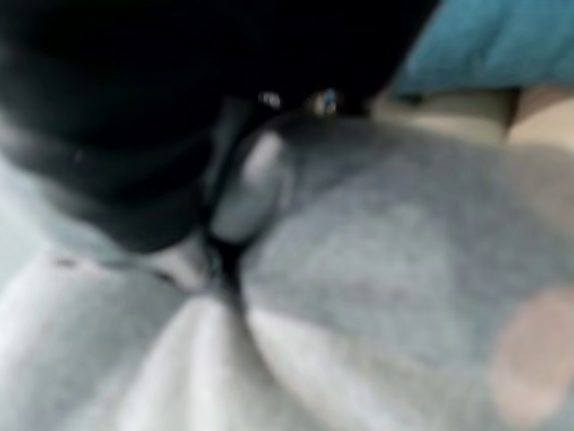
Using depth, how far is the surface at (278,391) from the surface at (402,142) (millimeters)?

72

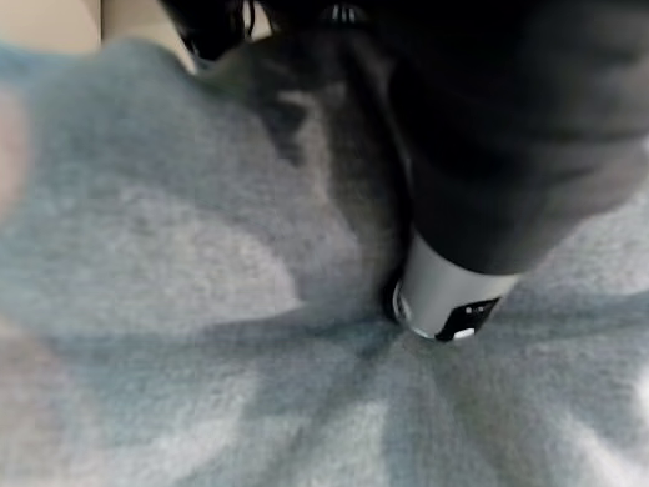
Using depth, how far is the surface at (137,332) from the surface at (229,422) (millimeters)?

29

